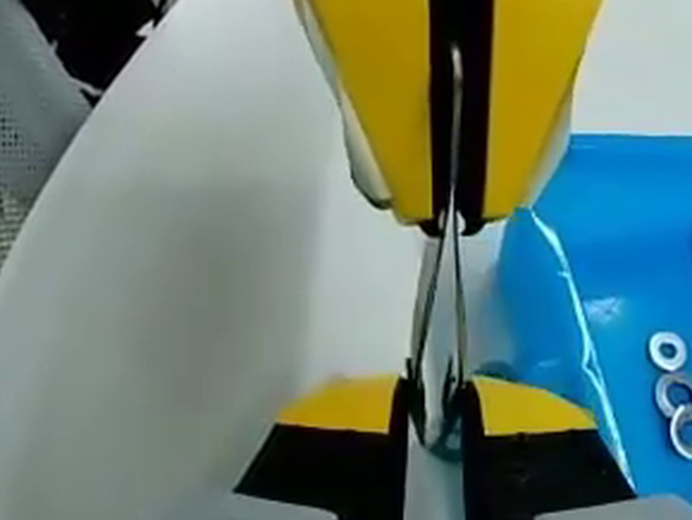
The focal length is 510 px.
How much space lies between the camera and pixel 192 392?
0.16 m

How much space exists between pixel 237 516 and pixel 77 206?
194 mm

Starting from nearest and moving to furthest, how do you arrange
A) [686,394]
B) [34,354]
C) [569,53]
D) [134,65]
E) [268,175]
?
[569,53], [686,394], [34,354], [268,175], [134,65]

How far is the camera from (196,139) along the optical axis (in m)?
0.24

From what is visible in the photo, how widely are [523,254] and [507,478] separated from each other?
0.316 feet

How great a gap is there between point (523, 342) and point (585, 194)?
0.06m

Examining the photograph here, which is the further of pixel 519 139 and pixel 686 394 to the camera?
pixel 686 394

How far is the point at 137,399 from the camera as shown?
15.7 centimetres

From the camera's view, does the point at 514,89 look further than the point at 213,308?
No

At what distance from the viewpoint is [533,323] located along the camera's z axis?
14.9 cm

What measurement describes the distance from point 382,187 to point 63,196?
208 mm

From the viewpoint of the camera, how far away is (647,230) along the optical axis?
176mm

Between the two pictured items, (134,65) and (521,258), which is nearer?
(521,258)

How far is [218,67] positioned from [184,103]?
0.04 metres

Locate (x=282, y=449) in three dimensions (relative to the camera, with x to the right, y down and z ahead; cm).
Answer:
(-1.2, 3.3, 8.3)

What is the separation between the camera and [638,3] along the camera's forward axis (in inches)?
14.14

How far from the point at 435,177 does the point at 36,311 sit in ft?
0.59

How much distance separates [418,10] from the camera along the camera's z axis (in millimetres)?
59

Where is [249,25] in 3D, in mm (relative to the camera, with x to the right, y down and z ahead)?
(-73, -159, 322)

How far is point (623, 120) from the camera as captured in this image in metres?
0.24

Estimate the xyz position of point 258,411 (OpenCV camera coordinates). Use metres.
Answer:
(-0.029, 0.049, 0.155)

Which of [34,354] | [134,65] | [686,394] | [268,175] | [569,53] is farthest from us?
[134,65]

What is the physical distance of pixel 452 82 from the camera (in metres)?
0.07
